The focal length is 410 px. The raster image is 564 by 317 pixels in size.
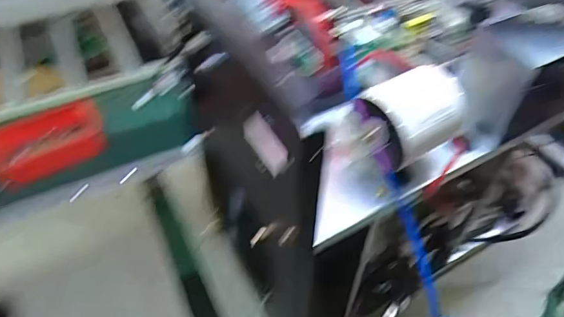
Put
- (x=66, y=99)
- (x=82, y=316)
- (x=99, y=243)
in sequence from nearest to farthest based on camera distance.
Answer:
(x=82, y=316) < (x=99, y=243) < (x=66, y=99)

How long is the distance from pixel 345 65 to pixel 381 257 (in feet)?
0.902

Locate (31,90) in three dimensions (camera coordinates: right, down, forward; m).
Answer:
(-0.781, -0.212, 1.277)

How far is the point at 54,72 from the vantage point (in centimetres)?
128.2

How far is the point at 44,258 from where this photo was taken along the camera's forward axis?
69.1 centimetres

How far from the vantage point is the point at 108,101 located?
914 mm

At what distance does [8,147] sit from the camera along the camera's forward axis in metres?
0.829

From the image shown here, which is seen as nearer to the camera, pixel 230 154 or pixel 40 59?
pixel 230 154

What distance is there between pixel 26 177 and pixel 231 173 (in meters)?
0.519

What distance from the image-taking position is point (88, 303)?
0.657m

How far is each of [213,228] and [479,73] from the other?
0.487m

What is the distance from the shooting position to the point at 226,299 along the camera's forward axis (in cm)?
68.5

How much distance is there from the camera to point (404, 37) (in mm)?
518

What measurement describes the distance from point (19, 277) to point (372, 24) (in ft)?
2.154

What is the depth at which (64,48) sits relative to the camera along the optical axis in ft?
4.109

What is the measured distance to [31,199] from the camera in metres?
0.761

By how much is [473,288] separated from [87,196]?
0.708 m

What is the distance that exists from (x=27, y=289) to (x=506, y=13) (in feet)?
2.454

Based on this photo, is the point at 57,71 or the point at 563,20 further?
the point at 57,71

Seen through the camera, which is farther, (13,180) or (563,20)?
(13,180)

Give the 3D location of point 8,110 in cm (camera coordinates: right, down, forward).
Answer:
(-60.7, -10.8, 90.6)

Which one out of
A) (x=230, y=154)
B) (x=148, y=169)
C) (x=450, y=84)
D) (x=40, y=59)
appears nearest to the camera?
(x=450, y=84)

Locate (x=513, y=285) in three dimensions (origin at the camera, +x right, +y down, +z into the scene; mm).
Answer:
(377, 207, 674)
